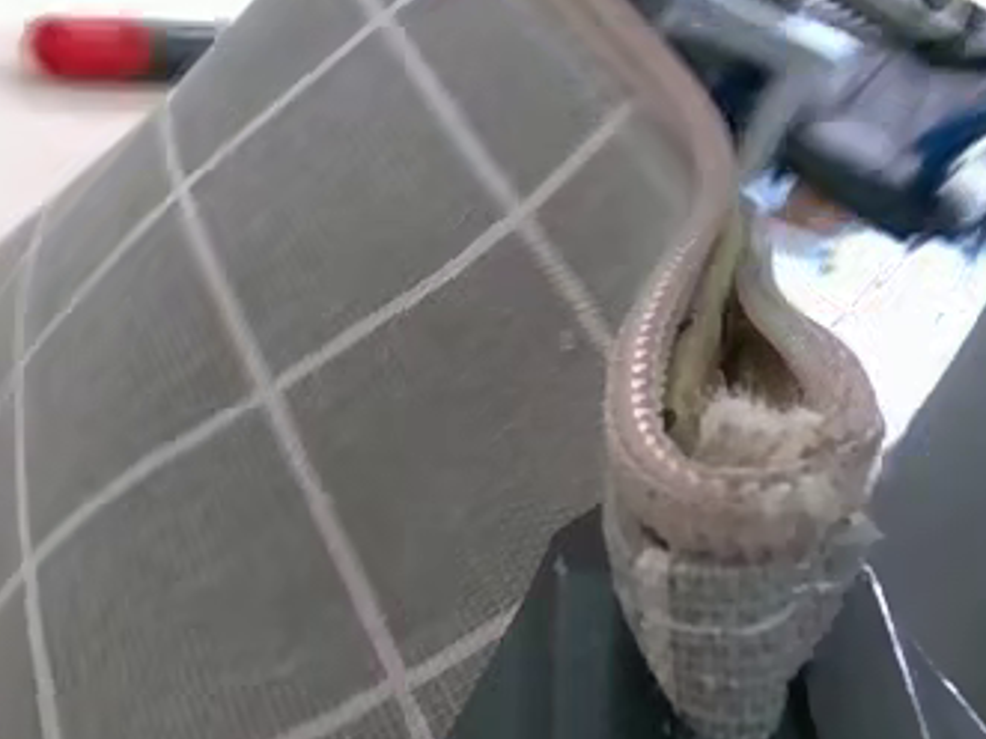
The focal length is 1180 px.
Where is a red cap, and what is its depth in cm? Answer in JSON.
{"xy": [108, 52], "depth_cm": 39.9}
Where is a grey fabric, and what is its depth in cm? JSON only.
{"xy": [281, 394], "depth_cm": 15.8}
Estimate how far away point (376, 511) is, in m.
0.138
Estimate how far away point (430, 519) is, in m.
0.131
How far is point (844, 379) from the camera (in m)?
0.074
